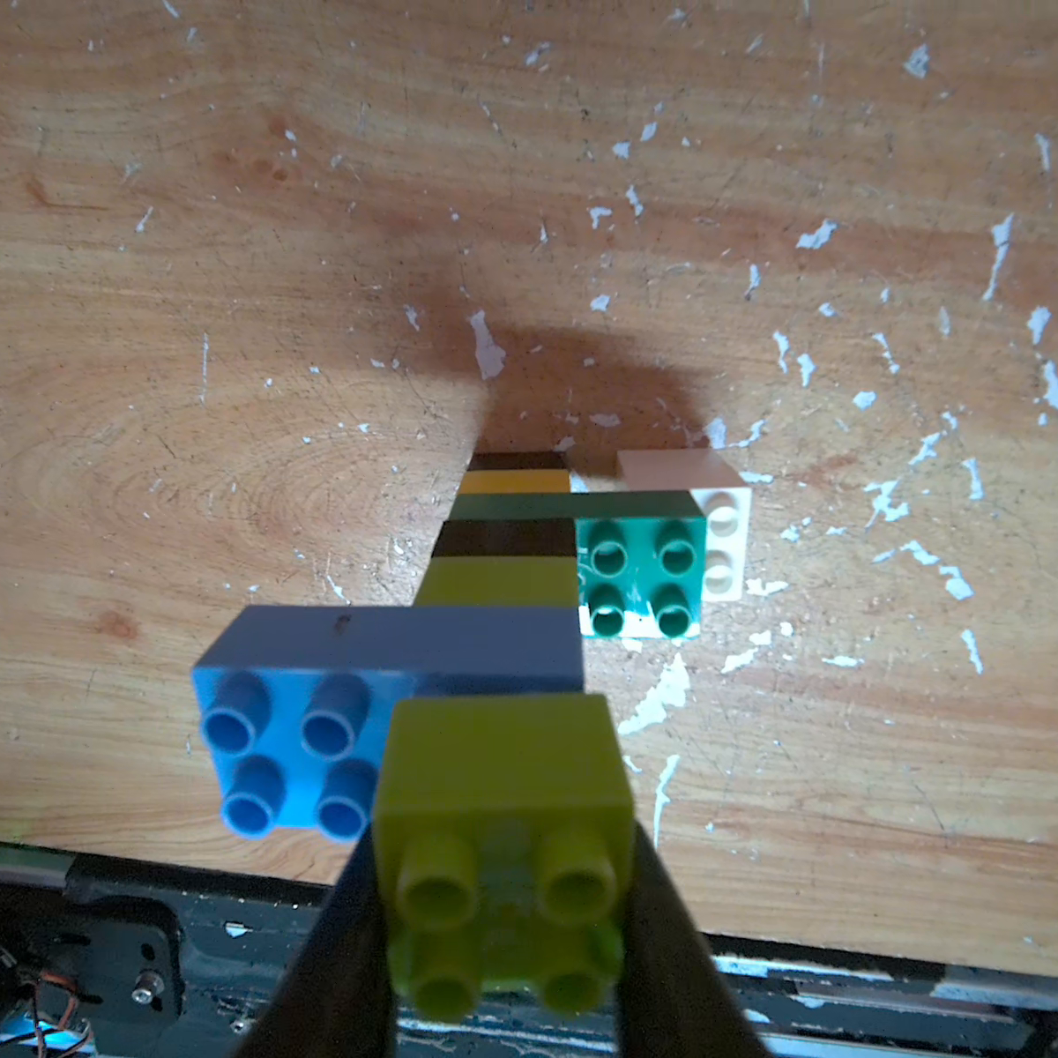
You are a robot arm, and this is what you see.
Input: Could you tell me the width of the lime brick located at (x=502, y=831) in inches? Tell me briefly.
Output: About 1.1 in, judging by the image.
Input: So how far away from us is the lime brick located at (x=502, y=831) in this picture in inches? Answer in a sentence.
Output: It's 2.5 in away.
